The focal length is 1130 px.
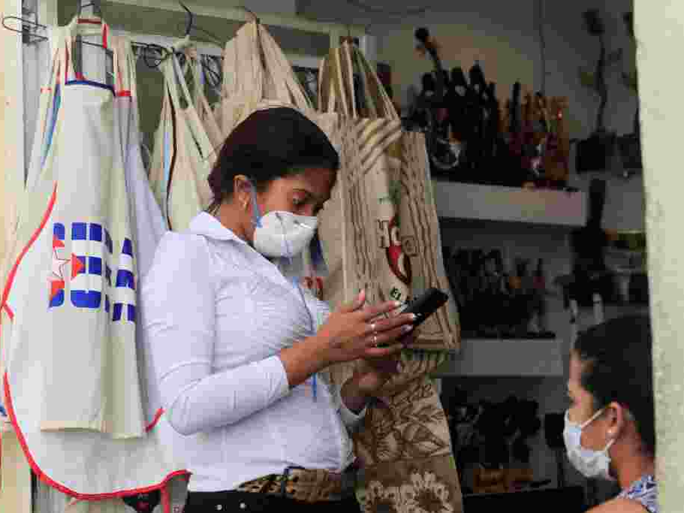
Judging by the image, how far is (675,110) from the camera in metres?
1.45

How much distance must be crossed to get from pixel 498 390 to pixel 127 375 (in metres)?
2.30

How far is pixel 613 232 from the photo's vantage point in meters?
4.86

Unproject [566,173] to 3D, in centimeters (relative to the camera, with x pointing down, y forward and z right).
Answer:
(-34, 456, 91)

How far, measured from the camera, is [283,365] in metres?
2.06

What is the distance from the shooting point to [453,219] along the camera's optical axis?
4.46 metres

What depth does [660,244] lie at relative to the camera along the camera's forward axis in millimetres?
1453

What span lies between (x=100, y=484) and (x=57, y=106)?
37.8 inches

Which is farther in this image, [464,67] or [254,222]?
[464,67]

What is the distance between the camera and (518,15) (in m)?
4.93

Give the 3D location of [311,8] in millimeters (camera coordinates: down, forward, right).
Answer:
(-915, 4158, -111)

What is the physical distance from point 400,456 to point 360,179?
0.75 metres

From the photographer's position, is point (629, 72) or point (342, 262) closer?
point (342, 262)

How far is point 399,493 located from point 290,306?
0.93m

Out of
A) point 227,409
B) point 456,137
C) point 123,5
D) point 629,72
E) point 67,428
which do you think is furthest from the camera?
point 629,72

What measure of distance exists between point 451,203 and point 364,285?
4.16ft

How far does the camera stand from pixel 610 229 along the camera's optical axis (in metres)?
4.96

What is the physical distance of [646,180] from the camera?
149cm

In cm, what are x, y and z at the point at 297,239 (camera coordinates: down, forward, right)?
(-3, 228, -9)

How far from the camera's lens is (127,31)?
3.15 m

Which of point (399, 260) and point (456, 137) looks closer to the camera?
point (399, 260)

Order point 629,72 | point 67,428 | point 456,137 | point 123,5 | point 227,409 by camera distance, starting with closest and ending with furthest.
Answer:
point 227,409
point 67,428
point 123,5
point 456,137
point 629,72

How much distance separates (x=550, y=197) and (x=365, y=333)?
8.27 ft
